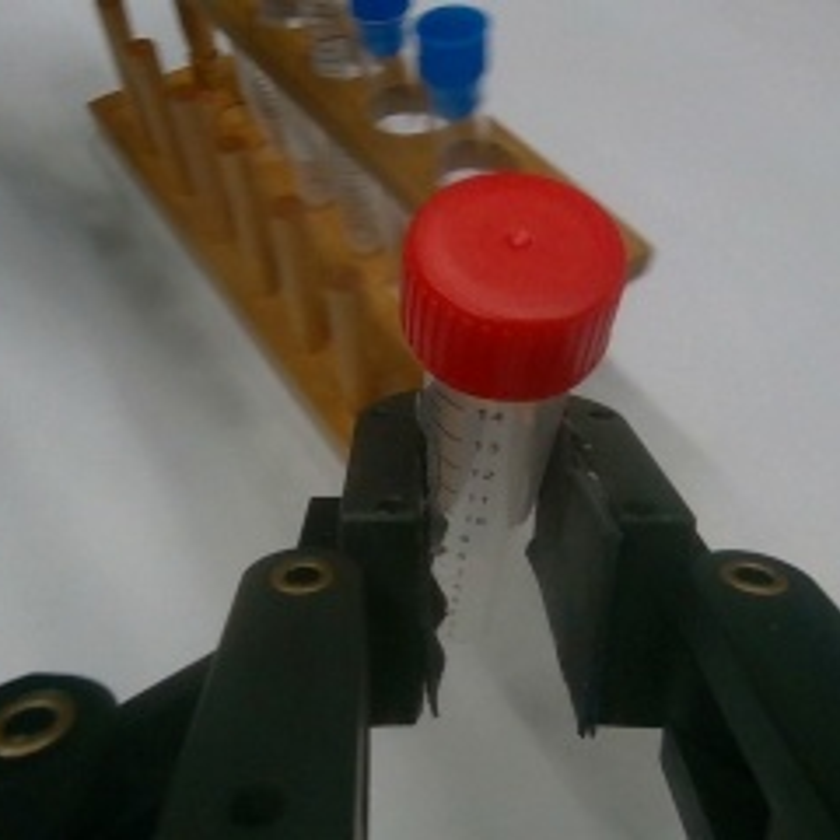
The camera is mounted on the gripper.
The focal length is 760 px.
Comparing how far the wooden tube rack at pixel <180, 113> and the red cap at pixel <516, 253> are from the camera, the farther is the wooden tube rack.
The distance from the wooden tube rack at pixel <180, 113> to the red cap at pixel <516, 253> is 20 cm.
